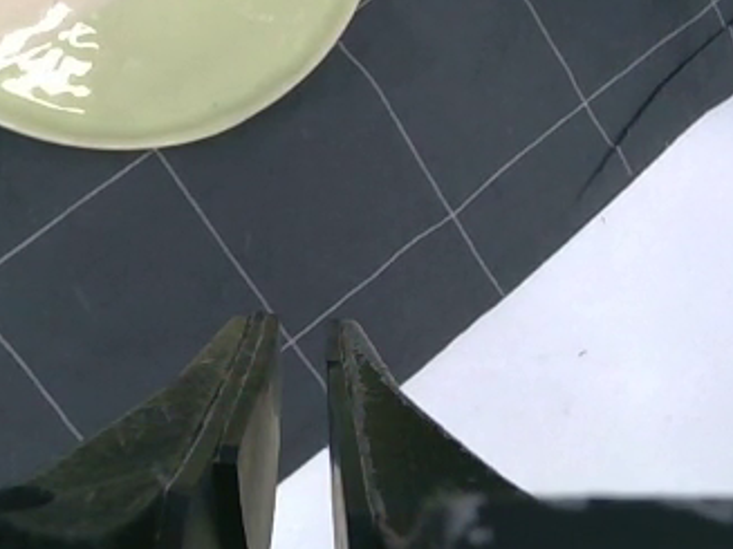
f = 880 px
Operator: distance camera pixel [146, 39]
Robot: Somewhere near 32.1 cm.
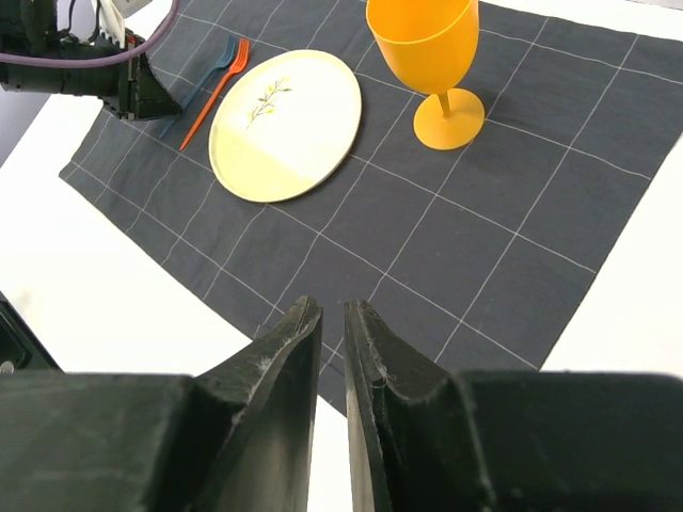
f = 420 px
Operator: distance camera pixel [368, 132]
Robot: Somewhere near 48.0 cm.
